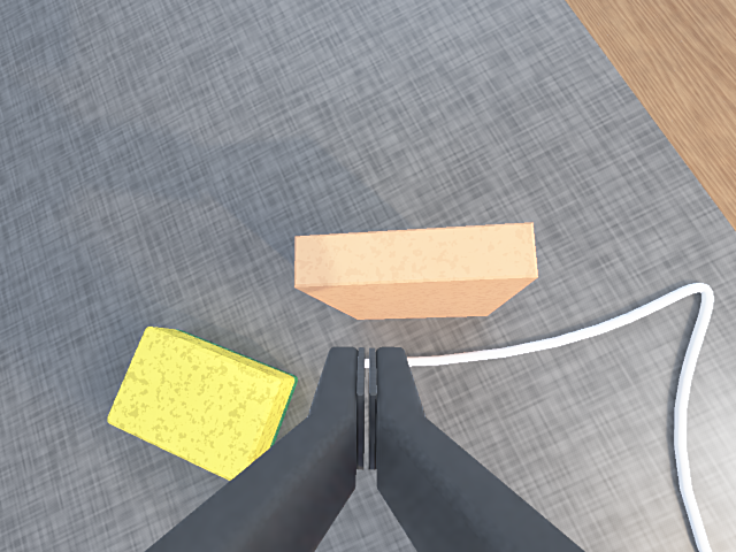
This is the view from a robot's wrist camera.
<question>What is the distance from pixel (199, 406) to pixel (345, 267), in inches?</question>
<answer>5.7</answer>
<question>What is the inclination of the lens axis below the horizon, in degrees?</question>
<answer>76</answer>
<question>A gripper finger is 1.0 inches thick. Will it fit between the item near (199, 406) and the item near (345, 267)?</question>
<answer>yes</answer>
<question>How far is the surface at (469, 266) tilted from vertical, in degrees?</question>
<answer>90</answer>
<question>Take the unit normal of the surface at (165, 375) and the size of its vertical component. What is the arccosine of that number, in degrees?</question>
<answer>0</answer>
